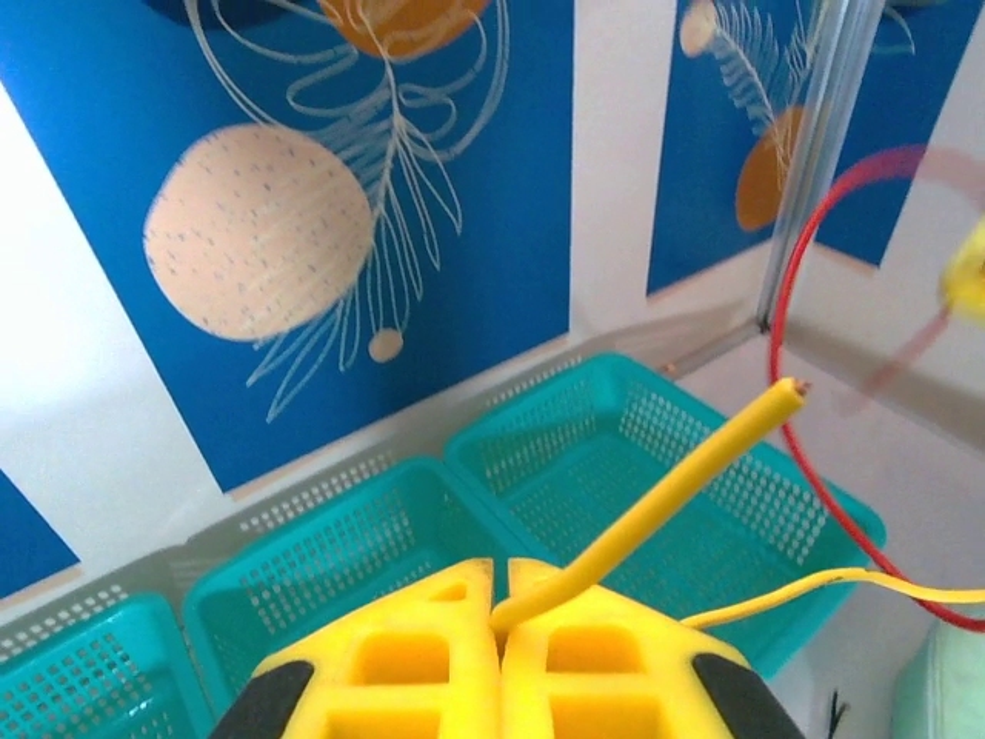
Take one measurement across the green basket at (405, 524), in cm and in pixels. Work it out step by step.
Actual size ≈ 26.7 cm
Edge pixels: (189, 638), (489, 514)
Size in pixels = √((489 − 189)² + (638 − 514)²) = 325 px
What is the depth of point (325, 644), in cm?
6.8
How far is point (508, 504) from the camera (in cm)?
69.3
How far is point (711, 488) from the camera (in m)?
0.662
